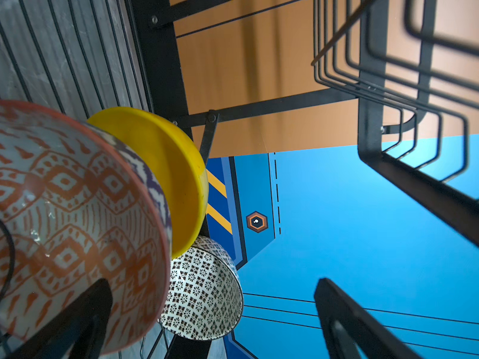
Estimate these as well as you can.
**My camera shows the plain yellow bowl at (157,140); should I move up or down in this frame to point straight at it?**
Up

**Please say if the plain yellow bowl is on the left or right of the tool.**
Left

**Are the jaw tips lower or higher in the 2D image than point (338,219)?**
Lower

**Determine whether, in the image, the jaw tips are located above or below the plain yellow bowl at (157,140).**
Below

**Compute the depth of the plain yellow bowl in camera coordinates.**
5 inches

